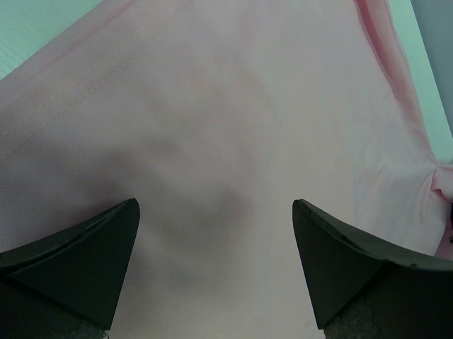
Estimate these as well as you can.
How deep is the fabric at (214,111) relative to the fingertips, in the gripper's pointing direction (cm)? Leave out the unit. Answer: 6.3
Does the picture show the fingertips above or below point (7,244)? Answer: above
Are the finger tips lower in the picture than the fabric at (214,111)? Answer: yes
